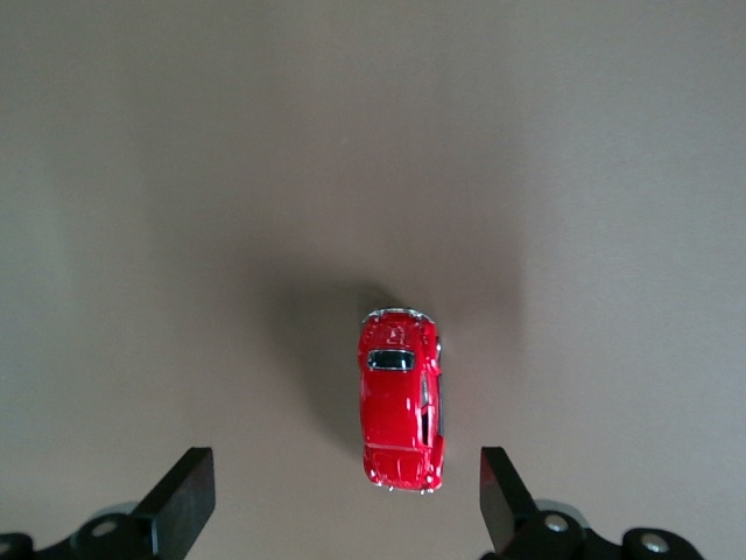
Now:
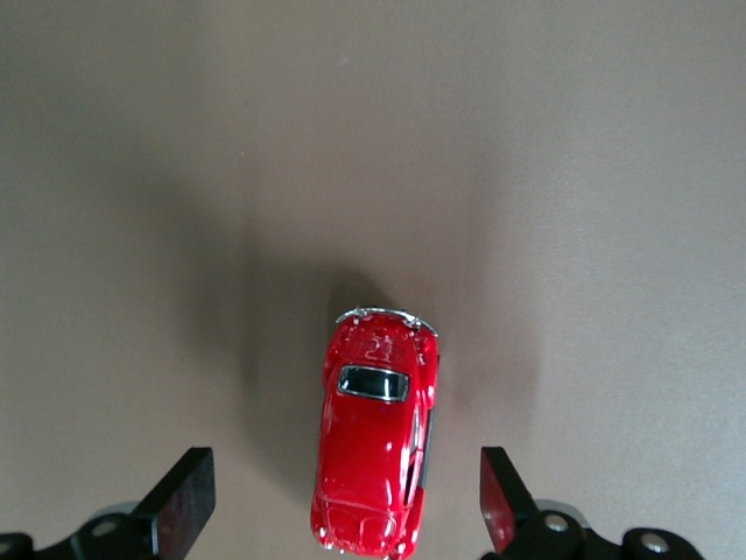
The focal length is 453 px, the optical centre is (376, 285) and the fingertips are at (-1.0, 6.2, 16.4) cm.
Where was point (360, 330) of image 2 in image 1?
[380, 325]
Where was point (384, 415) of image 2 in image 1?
[402, 382]
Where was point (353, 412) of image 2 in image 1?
[381, 382]
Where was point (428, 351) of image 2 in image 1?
[428, 334]
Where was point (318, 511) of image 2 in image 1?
[367, 457]
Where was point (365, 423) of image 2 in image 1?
[390, 388]
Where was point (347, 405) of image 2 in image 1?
[376, 377]
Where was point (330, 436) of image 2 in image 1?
[366, 401]
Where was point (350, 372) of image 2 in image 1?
[376, 355]
